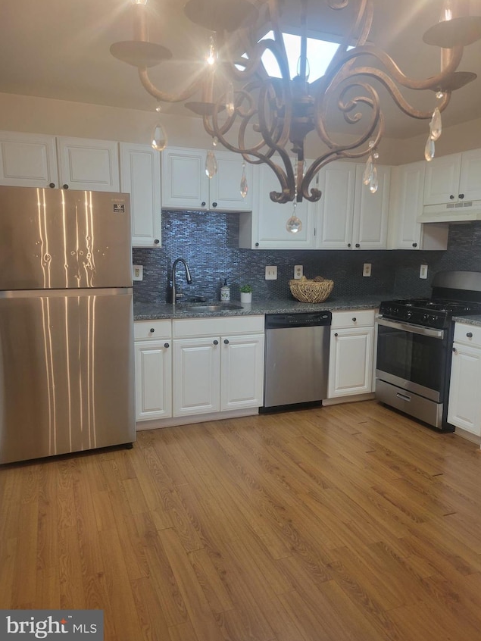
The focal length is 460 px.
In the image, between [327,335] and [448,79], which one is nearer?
[448,79]

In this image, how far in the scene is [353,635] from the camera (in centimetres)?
167

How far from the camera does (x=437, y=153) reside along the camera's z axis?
163 inches

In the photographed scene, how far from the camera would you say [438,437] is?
3399 mm

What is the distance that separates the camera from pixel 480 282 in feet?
12.2

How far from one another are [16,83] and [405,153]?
3.44 meters

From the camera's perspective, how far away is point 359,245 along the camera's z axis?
417cm

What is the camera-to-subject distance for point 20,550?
6.91ft

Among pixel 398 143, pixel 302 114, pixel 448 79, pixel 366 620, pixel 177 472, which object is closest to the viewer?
pixel 448 79

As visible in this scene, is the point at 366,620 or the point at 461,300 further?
the point at 461,300

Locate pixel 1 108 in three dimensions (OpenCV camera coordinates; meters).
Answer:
(-1.68, -1.49, 3.25)

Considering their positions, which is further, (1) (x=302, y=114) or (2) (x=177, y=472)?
(2) (x=177, y=472)

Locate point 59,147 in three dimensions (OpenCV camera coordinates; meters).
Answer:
(-1.22, -1.17, 3.12)

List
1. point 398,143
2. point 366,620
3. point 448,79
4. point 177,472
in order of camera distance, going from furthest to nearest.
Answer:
point 398,143 → point 177,472 → point 366,620 → point 448,79

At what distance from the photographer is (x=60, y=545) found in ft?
7.06

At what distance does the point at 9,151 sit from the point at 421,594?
335 cm

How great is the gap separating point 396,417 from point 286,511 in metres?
1.72

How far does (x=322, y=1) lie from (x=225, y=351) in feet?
7.59

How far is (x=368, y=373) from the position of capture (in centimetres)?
408

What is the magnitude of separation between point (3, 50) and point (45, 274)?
1227 millimetres

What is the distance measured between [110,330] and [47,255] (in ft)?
1.96

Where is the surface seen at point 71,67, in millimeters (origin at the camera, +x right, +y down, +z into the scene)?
(-996, -1494, 2727)

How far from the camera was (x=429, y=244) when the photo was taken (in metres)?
4.02
